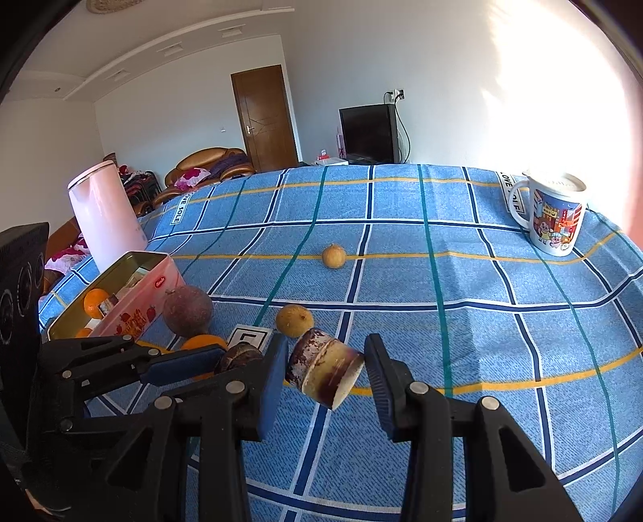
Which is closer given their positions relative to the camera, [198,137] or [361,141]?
[361,141]

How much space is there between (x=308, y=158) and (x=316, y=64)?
5.730 feet

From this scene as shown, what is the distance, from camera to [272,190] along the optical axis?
1.302 ft

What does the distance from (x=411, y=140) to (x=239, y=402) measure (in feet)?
5.581

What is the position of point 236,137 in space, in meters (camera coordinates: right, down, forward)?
(-1.466, -2.334, 3.486)

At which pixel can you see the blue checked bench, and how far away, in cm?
(502, 321), 16.5 cm

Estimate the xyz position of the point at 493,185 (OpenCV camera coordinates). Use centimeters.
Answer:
(26.3, -14.2, 30.0)

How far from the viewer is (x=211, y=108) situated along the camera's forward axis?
3027 mm

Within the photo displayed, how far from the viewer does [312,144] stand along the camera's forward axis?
10.928ft

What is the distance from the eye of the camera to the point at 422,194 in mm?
326

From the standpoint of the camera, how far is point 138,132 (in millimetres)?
2673

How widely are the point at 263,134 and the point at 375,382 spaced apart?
4.497 m

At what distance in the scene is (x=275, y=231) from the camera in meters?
0.346

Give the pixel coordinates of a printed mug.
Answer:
(556,219)

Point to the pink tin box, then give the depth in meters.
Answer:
(133, 297), 0.204 meters

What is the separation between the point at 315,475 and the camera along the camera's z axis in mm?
104

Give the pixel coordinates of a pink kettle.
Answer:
(105, 219)

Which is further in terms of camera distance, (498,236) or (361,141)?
(361,141)

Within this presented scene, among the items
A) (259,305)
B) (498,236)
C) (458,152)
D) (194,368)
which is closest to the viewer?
(194,368)

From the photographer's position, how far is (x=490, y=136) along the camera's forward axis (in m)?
0.812

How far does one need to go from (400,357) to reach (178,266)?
32.0 centimetres
